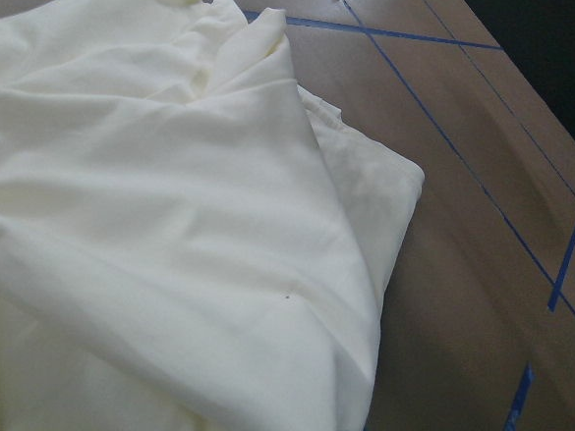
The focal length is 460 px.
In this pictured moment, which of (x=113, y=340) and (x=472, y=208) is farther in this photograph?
(x=472, y=208)

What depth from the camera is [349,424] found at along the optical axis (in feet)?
0.66

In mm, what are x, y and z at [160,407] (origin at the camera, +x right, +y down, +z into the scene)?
(-48, 74, 176)

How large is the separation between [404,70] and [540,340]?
366mm

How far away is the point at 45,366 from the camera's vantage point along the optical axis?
0.16 metres

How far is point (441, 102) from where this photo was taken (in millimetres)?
628

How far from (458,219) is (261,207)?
0.898 feet

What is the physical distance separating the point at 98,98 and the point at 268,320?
0.15 meters

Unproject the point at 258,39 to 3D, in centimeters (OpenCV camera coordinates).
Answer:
(-2.1, -12.3, 32.0)

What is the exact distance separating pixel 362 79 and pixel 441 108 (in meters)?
0.17

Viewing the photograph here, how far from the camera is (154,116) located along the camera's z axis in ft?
0.85

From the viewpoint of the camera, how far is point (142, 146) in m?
0.24

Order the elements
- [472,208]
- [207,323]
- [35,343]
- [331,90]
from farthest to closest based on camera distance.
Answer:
[472,208]
[331,90]
[207,323]
[35,343]

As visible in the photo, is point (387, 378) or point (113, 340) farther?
point (387, 378)

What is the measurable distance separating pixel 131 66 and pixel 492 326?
346 mm

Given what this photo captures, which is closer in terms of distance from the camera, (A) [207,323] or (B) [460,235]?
(A) [207,323]

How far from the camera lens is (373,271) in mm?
315

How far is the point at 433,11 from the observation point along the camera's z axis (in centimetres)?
91.7

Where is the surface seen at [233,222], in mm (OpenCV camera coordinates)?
(-29, 4, 243)

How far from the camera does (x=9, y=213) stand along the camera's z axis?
0.594 ft

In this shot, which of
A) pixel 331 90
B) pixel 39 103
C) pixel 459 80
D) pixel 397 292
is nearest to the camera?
pixel 39 103

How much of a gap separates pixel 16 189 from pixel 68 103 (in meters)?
0.06

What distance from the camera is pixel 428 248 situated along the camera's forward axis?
0.39m
